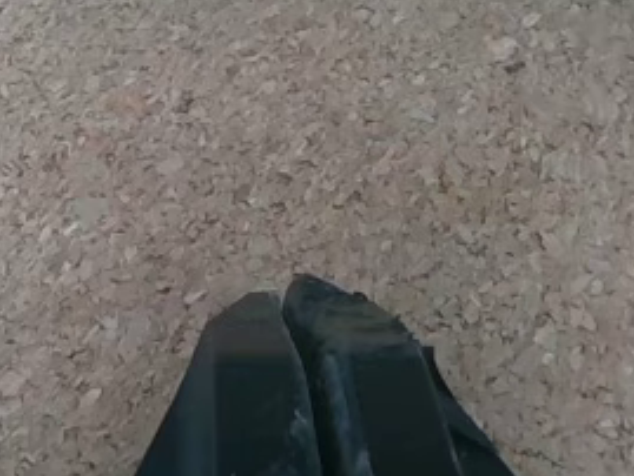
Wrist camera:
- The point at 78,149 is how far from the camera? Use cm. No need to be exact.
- 12 centimeters
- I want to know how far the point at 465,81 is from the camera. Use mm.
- 126 millimeters
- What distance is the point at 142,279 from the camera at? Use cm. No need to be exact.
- 11 centimeters
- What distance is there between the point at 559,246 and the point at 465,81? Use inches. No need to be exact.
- 1 inch
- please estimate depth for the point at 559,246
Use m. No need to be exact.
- 0.11 meters
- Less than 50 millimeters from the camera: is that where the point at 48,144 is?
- no
